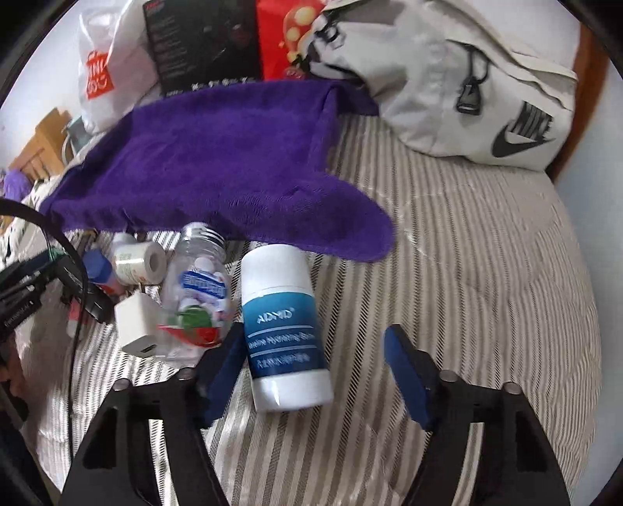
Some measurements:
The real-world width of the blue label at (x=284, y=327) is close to 31 millimetres.
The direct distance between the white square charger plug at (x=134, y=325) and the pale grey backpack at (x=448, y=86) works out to 277 millimetres.
